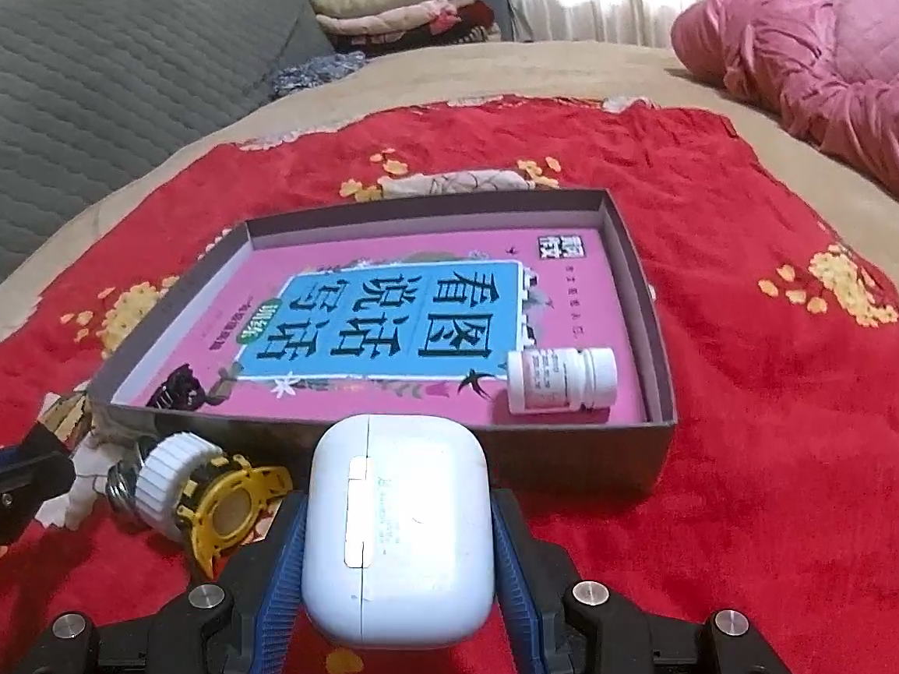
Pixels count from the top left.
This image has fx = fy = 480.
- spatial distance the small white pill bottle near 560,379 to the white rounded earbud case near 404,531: 11 cm.
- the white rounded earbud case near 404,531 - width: 4 cm.
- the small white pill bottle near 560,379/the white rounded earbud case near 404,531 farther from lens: The small white pill bottle.
